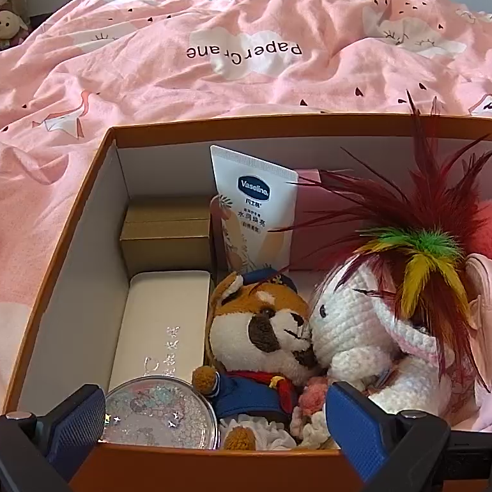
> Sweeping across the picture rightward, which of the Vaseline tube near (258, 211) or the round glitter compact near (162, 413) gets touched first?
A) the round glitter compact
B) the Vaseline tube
A
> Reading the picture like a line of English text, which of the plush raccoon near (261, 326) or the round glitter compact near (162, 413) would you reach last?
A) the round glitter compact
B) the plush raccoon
B
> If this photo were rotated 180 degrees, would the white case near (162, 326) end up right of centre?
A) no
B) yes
B
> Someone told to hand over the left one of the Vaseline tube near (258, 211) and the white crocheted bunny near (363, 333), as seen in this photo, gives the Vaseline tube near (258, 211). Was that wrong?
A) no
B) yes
A
